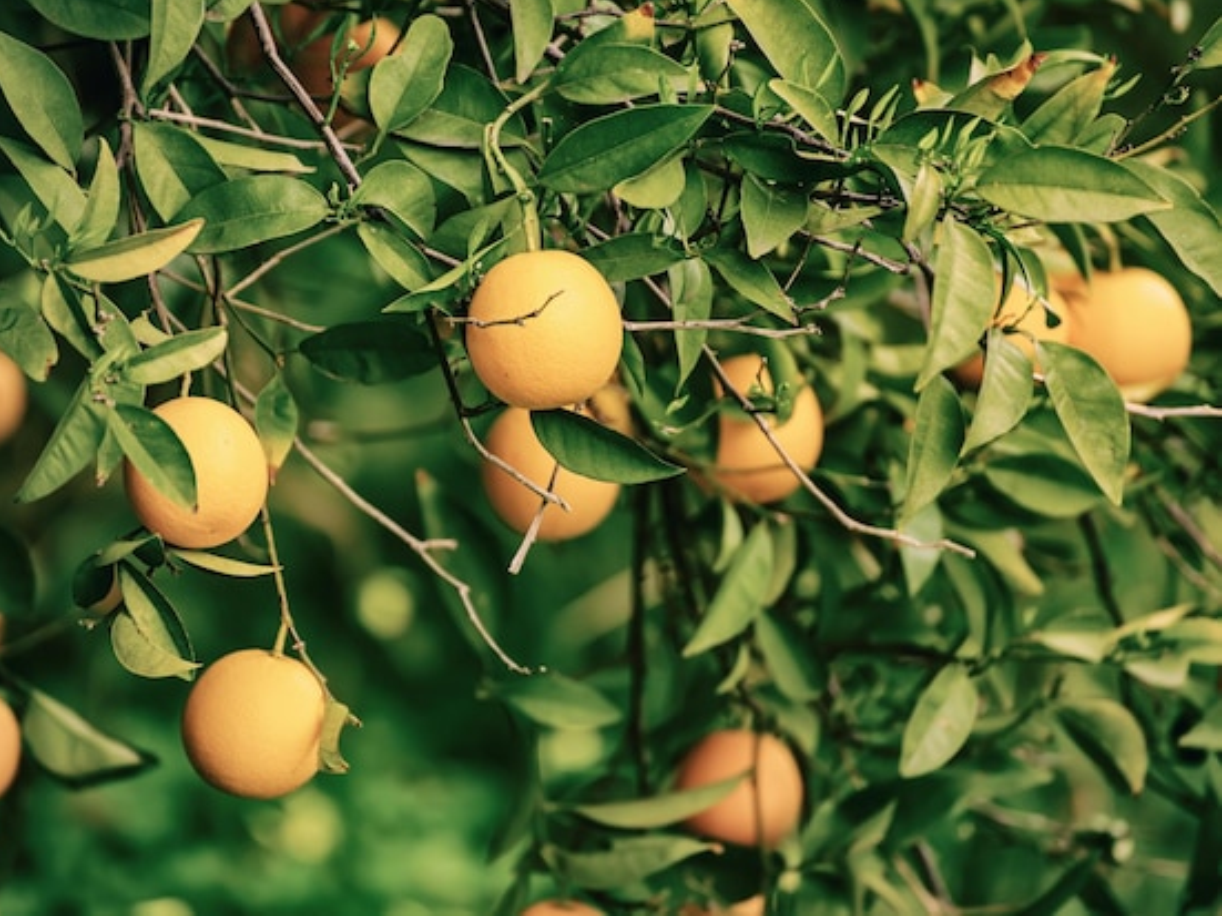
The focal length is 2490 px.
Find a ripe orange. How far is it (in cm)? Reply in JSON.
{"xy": [544, 329], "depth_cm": 112.7}
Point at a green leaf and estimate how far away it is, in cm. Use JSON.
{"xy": [1067, 187], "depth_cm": 110.4}
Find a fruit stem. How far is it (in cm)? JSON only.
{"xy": [511, 169], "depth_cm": 114.3}
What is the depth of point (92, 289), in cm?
115.9
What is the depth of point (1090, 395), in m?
1.18
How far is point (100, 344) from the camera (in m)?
1.14
